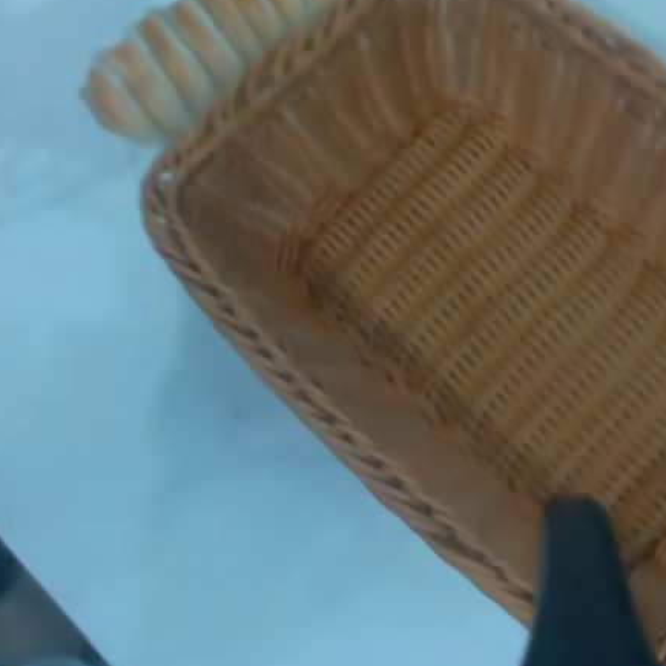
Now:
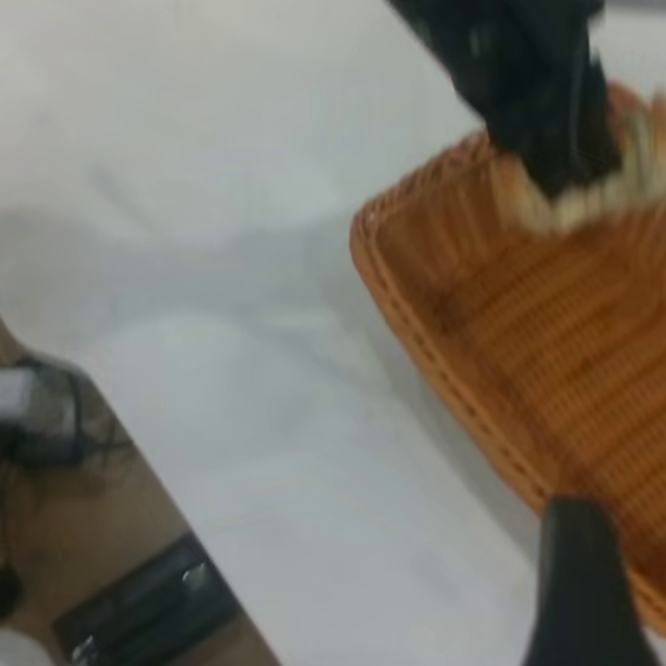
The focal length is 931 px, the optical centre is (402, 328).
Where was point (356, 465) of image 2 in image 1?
[229, 476]
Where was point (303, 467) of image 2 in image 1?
[165, 489]
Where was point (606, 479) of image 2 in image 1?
[530, 445]
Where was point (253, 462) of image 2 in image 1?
[106, 493]
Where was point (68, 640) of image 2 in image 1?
hidden
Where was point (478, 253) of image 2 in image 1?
[338, 181]
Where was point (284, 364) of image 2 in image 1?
[126, 362]
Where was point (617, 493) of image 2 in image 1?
[545, 460]
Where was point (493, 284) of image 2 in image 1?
[363, 217]
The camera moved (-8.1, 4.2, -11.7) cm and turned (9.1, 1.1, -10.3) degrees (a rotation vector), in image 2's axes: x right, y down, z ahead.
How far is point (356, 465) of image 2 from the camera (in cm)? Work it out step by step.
Same point in image 1: (229, 476)
Lens distortion: small
Without the rotation = (229, 476) rotated by (-9.1, -1.1, 10.3) degrees = (166, 596)
Parallax in x = 166 - 356 = -190 px
Pixels from centre = 166 - 402 = -236 px
Depth = (focal length · move right - pixels from centre · move ahead) / parallax = (931 · (-8.1) - (-236) · (-11.7)) / (-190) = (-7541.1 - 2761.2) / (-190) = -10302.3 / (-190) = 54.2 cm
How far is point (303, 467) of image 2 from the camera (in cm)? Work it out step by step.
Same point in image 1: (165, 489)
Lens distortion: small
Without the rotation = (165, 489) rotated by (-9.1, -1.1, 10.3) degrees = (97, 598)
Parallax in x = 97 - 303 = -206 px
Pixels from centre = 97 - 402 = -305 px
Depth = (focal length · move right - pixels from centre · move ahead) / parallax = (931 · (-8.1) - (-305) · (-11.7)) / (-206) = (-7541.1 - 3568.5) / (-206) = -11109.6 / (-206) = 53.9 cm
